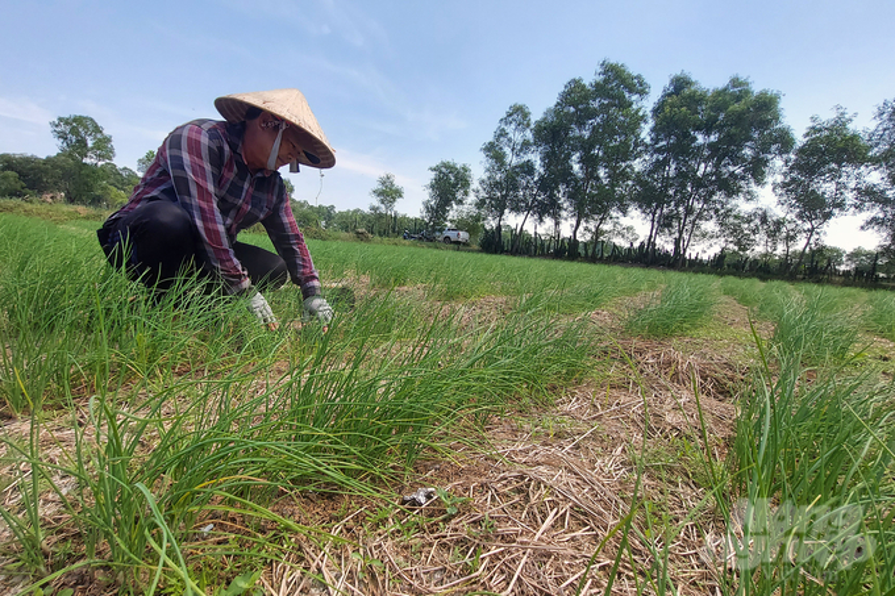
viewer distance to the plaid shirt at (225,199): 5 ft
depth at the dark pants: 4 ft
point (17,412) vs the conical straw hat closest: Point (17,412)
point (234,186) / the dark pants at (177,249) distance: 1 ft
